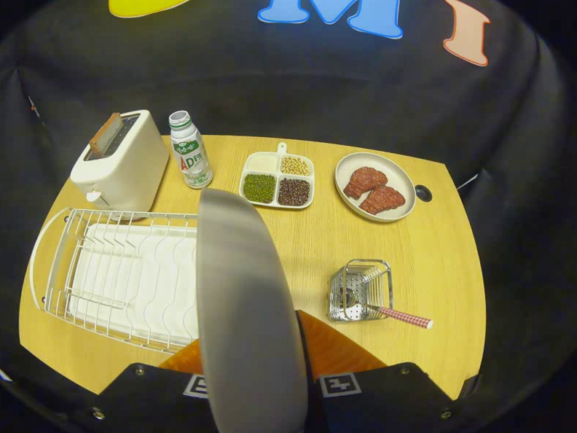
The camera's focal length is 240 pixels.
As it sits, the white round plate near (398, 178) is 25 millimeters tall.
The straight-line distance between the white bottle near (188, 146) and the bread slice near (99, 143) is 180 millimeters.
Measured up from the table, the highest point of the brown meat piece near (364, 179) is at 23 millimeters.
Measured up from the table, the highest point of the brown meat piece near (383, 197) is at 22 millimeters.
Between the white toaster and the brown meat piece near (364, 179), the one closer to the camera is the white toaster.
